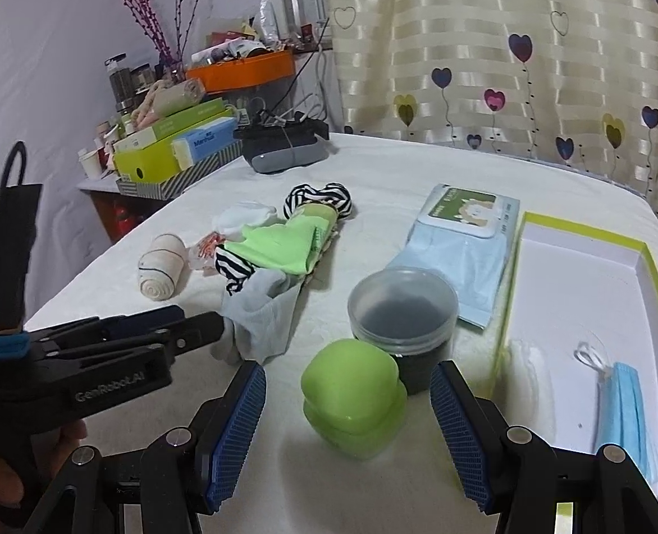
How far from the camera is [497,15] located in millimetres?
511

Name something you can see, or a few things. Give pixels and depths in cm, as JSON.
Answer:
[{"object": "green jar", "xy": [353, 399], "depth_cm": 16.2}, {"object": "wipes pack", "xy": [460, 247], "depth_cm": 24.1}]

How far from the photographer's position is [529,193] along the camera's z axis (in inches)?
16.20

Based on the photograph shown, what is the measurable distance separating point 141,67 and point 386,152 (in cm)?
106.2

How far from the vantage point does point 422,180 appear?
0.472m

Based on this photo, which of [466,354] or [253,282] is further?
[253,282]

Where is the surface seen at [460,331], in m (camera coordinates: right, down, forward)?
(0.103, 0.050, 0.254)

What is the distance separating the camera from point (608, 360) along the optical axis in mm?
197

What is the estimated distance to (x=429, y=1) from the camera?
527mm

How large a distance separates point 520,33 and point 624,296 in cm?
58.7

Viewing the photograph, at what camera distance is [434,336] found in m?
0.187

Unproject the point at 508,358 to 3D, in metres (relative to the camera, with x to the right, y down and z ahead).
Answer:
(0.111, 0.056, 0.187)

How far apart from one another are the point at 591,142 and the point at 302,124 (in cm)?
59.6

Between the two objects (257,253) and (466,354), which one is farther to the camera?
(257,253)

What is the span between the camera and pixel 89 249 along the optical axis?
3.486 feet

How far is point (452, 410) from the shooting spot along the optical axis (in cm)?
9.1

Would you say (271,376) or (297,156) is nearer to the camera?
(271,376)

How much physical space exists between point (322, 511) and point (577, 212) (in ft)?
1.448
